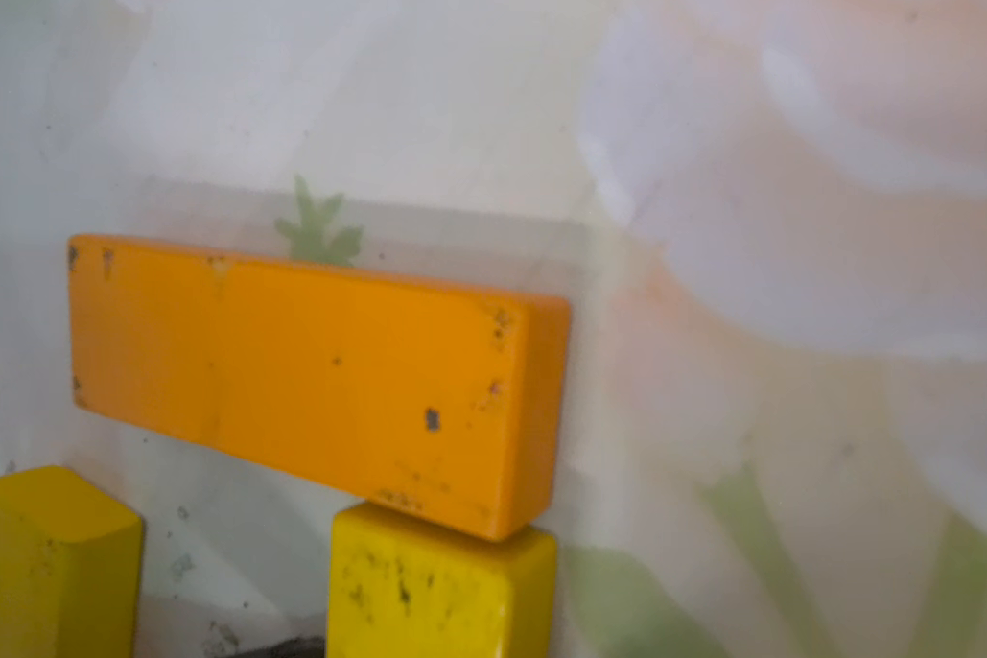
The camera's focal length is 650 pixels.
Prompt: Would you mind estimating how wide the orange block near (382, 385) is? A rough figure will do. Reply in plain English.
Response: The true width of the orange block near (382, 385) is 3 cm.

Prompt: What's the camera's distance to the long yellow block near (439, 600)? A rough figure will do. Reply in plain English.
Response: The long yellow block near (439, 600) sits 9 cm from the camera.

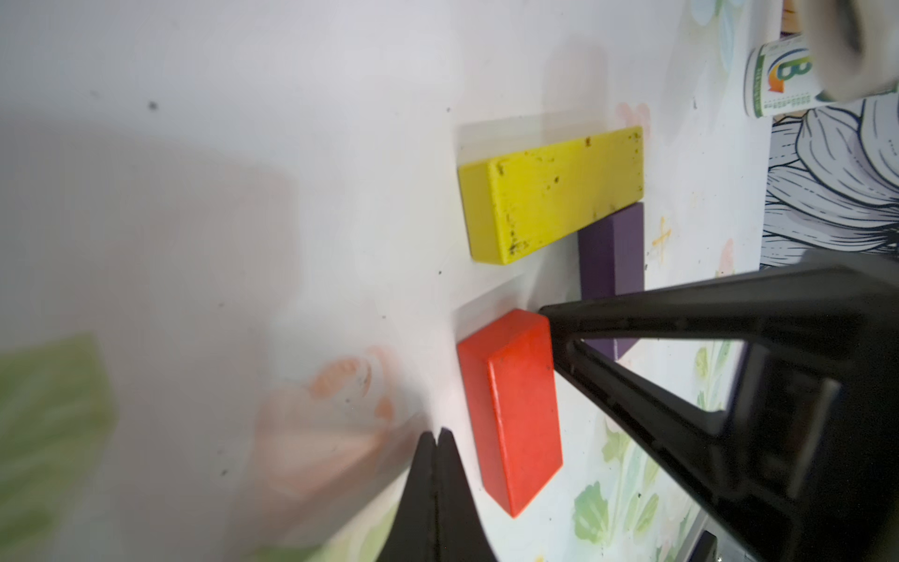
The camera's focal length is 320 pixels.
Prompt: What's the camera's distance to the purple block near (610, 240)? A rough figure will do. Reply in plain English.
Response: The purple block near (610, 240) sits 12 cm from the camera.

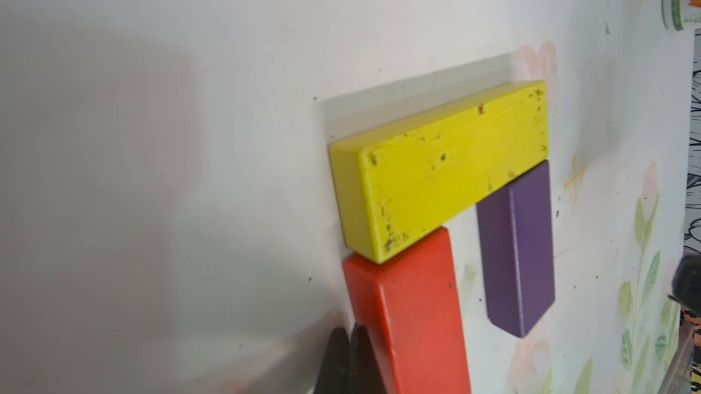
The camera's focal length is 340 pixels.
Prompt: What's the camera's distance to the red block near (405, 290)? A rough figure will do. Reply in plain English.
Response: The red block near (405, 290) sits 9 cm from the camera.

